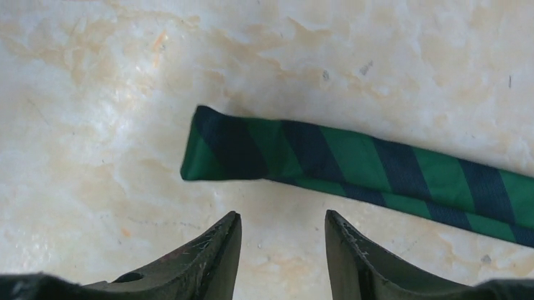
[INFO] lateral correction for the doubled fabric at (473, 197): right
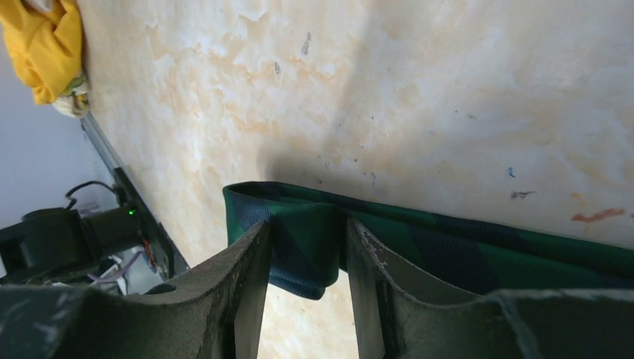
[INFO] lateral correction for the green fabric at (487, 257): right
